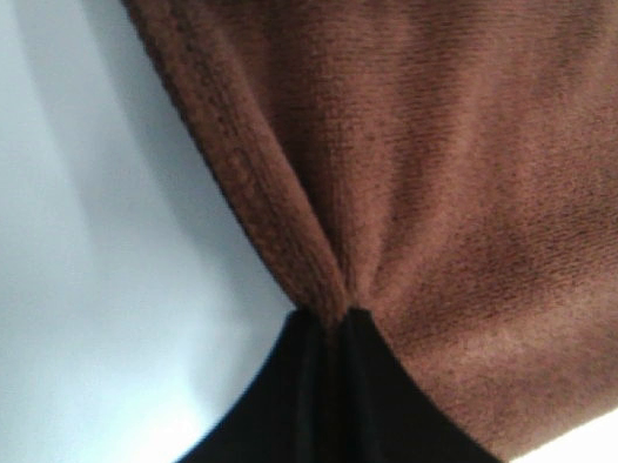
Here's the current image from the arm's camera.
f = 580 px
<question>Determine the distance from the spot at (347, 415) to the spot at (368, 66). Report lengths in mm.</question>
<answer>About 77 millimeters</answer>
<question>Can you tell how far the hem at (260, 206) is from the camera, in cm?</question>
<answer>About 11.7 centimeters</answer>
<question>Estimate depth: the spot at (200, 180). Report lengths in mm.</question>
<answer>About 124 millimeters</answer>
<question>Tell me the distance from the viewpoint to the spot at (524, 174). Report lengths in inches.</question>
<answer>About 6.4 inches</answer>
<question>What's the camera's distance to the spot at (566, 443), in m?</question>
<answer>About 0.211 meters</answer>
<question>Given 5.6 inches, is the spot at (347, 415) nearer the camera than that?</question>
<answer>Yes</answer>
